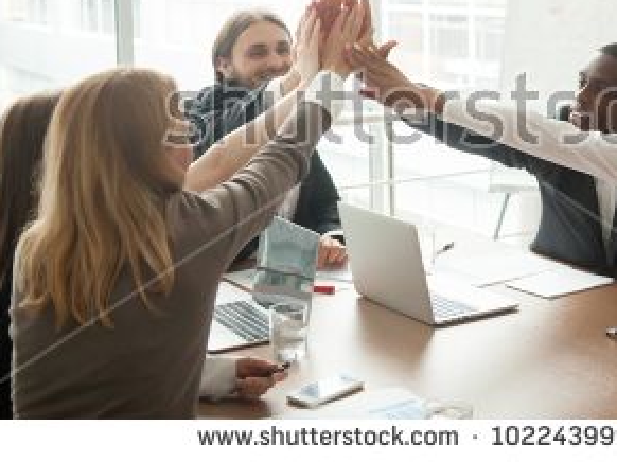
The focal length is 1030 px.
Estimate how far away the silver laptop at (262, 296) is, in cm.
193.9
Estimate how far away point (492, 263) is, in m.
2.414
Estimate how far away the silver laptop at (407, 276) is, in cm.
206.8
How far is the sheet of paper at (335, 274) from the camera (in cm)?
237.1
